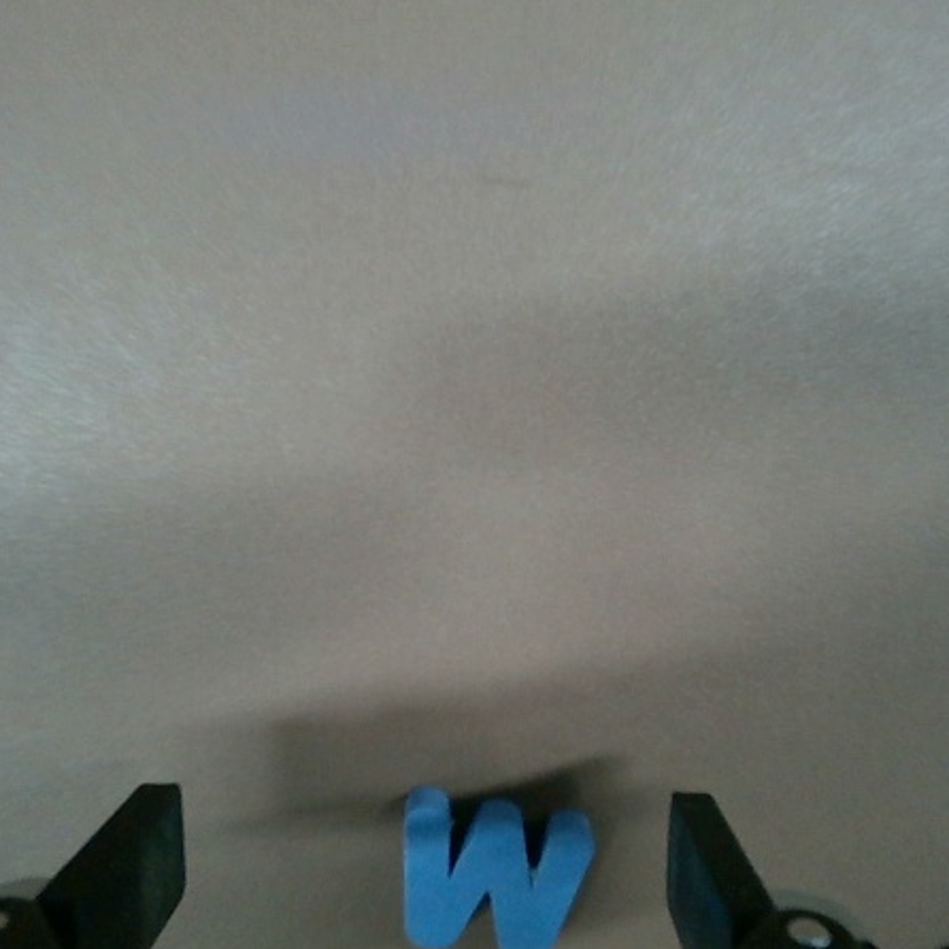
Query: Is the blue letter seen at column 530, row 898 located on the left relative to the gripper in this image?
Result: Nope
